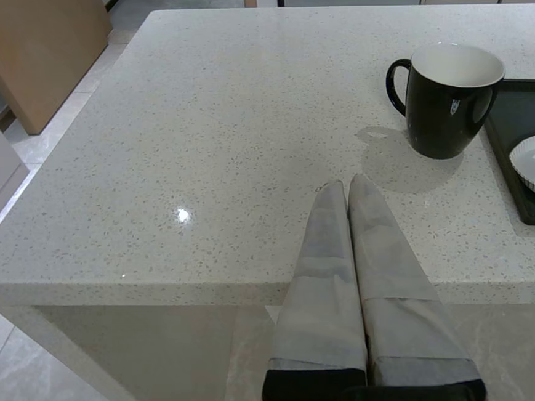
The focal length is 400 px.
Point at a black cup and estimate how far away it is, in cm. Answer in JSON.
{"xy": [449, 119], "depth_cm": 39.1}
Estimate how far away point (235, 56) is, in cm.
62.5
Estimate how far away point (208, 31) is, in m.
0.69
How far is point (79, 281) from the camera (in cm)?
35.2
